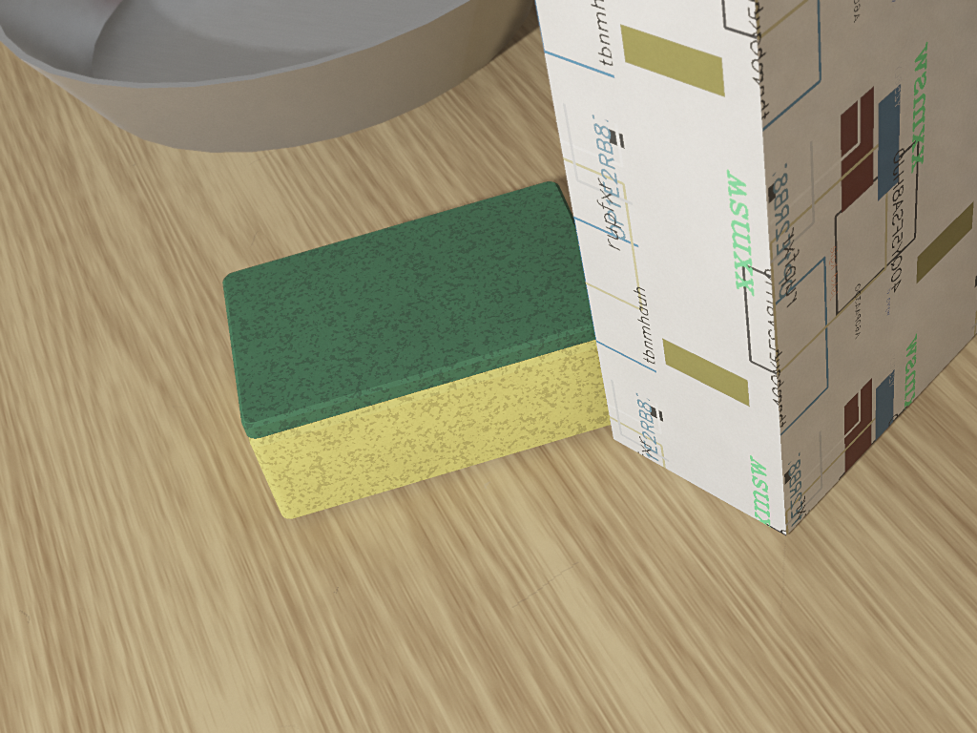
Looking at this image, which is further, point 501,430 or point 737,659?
point 501,430

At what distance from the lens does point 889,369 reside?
36.0 centimetres

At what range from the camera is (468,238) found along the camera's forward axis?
0.401 metres

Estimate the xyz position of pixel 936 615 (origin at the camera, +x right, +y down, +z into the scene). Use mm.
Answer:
(105, 58, 332)

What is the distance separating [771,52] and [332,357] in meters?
0.157

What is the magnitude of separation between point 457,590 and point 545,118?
206mm

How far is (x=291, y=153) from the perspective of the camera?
0.520 meters

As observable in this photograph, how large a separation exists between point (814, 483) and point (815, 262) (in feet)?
0.232

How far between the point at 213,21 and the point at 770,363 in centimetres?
36.1

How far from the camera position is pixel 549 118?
19.90 inches

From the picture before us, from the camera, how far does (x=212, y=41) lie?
1.908 feet

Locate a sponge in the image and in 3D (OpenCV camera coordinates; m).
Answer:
[415, 349], at (-0.019, -0.004, 0.372)

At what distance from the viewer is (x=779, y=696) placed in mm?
324

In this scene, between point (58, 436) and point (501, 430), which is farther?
point (58, 436)

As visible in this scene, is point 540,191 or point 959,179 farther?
point 540,191

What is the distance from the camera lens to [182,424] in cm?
42.6

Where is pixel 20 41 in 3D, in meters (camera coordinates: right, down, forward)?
(-0.178, -0.124, 0.539)

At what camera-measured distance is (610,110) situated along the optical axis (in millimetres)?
300
